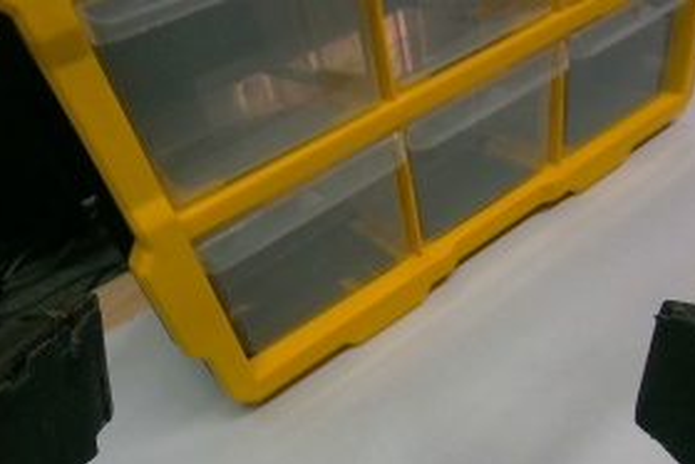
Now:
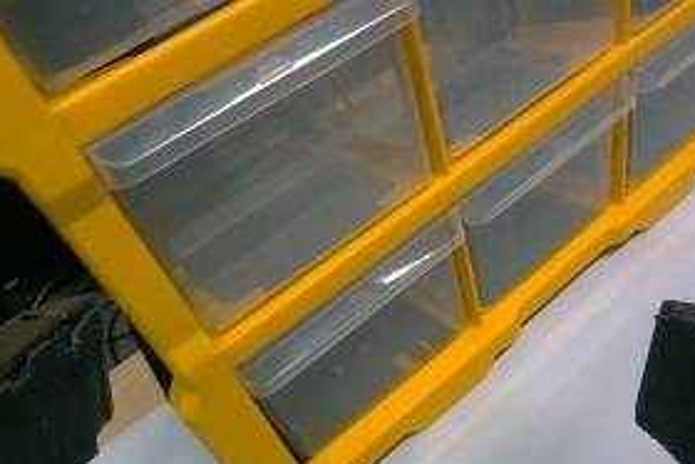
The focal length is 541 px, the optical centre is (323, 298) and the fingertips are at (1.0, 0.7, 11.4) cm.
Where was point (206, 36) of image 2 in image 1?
out of view
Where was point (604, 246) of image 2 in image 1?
[539, 201]
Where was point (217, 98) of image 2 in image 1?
out of view
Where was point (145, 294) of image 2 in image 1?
[116, 150]
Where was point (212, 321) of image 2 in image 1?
[175, 196]
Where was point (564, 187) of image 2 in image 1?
[508, 149]
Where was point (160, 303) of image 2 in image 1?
[129, 161]
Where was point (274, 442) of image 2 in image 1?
[222, 322]
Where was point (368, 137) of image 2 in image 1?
[327, 70]
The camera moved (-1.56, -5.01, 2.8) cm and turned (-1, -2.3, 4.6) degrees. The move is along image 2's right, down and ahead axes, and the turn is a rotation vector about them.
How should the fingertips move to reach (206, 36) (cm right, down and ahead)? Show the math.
Match in image 1: out of view, so can't triangulate
Estimated depth: about 15.2 cm
Right of the camera = (x - centre x) * depth / focal length = (206 - 323) * 15.2 / 541 = -3.3 cm
Down from the camera = (y - centre y) * depth / focal length = (36 - 298) * 15.2 / 541 = -7.4 cm
Offset = (right, down, depth) - fingertips = (-3.3, -7.4, 15.2) - (1.0, 0.7, 11.4) = (-4.3, -8.1, 3.8) cm
Between the fingers? no
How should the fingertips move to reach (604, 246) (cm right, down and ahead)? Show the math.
Match in image 1: (539, 201)
Lens distortion: small
With the camera's turn undone = (539, 201) rotated by (1, 2.3, -4.6) degrees = (556, 171)
Shift in y = 171 - 246 = -75 px
Pixels from centre = 171 - 298 = -127 px
Depth = (focal length * move down - pixels from centre * move ahead) / shift = (541 * (-5.01) - (-127) * 2.8) / (-75) = (-2710.41 - (-355.6)) / (-75) = -2354.81 / (-75) = 31.4 cm
Right of the camera = (x - centre x) * depth / focal length = (604 - 323) * 31.4 / 541 = 16.3 cm
Down from the camera = (y - centre y) * depth / focal length = (246 - 298) * 31.4 / 541 = -3.0 cm
Offset = (right, down, depth) - fingertips = (16.3, -3.0, 31.4) - (1.0, 0.7, 11.4) = (15.3, -3.7, 20.0) cm
Between the fingers? no
